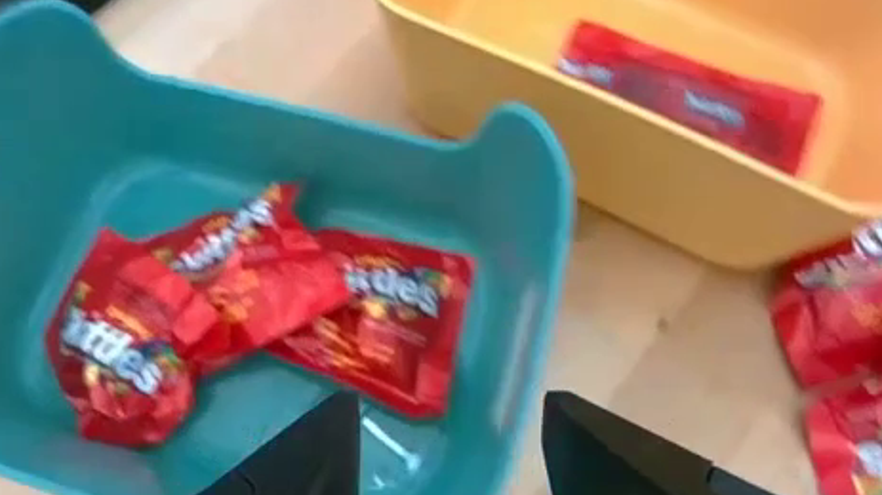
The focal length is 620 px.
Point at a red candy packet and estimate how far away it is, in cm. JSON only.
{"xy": [751, 113], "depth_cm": 26.0}
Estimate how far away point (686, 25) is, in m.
0.284
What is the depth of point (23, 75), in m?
0.212
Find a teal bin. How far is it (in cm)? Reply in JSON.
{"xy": [130, 149], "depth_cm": 26.1}
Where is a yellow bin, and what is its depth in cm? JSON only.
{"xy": [858, 35], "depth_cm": 25.6}
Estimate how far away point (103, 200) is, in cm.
26.4
